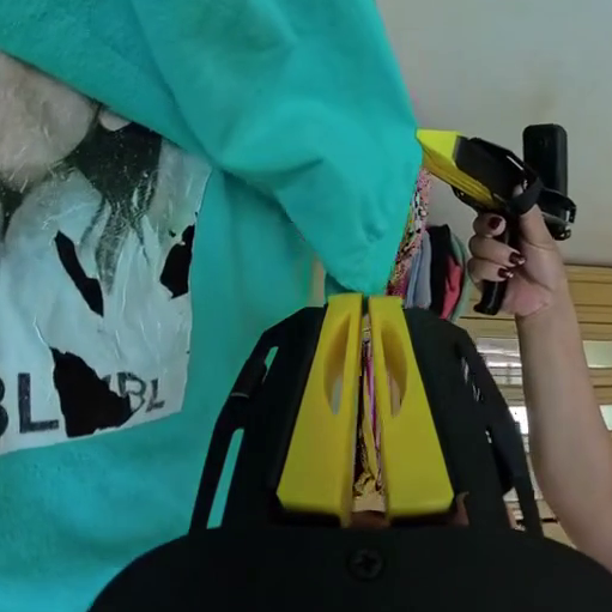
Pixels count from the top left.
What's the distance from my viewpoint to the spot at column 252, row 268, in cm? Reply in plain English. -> From where the picture was taken, the spot at column 252, row 268 is about 24.8 centimeters away.
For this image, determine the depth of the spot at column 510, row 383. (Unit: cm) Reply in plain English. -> The depth of the spot at column 510, row 383 is 169.1 centimeters.
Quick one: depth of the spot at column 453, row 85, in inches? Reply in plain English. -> The distance between the lens and the spot at column 453, row 85 is 33.2 inches.
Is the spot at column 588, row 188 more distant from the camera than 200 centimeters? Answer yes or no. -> no
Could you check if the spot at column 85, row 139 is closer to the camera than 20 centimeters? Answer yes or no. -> yes
